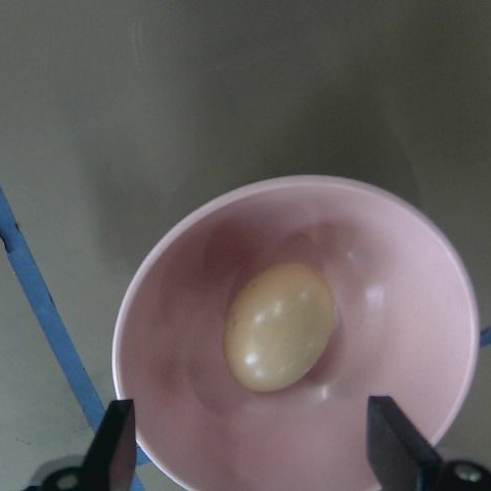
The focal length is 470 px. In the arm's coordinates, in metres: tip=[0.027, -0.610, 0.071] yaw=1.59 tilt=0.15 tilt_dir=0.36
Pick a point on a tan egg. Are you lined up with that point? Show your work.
Tan egg: at (282, 316)
Where the gripper would land: (235, 357)
Offset right in the picture ~ 0.019 m
Offset up in the picture ~ 0.019 m
Picture right, in the arm's axes = (cos(yaw), sin(yaw)) = (cos(1.59), sin(1.59)) = (-0.019, 1.000)
Picture up, in the arm's axes = (-sin(yaw), cos(yaw)) = (-1.000, -0.019)
Move = offset right * picture right + offset up * picture up = 0.019 * (-0.019, 1.000) + 0.019 * (-1.000, -0.019) = (-0.019, 0.019) m
Goal = tip + move = (0.027, -0.610) + (-0.019, 0.019) = (0.008, -0.591) m
Length of the move = sqrt((-0.019)**2 + 0.019**2) = 0.027 m
Lined up (within 0.02 m)? 0.027 >= 0.02, so no
